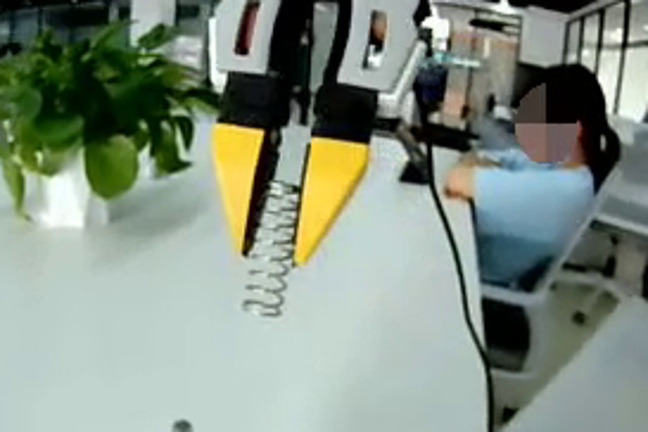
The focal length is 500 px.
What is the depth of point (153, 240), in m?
0.687
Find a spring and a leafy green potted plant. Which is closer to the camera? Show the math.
Spring: pixel (269, 269), depth ≈ 20.1 cm
Leafy green potted plant: pixel (79, 108), depth ≈ 59.6 cm
Compare the depths: 20.1 < 59.6
Closer: spring
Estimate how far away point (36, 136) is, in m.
0.597
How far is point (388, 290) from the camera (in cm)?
59.5
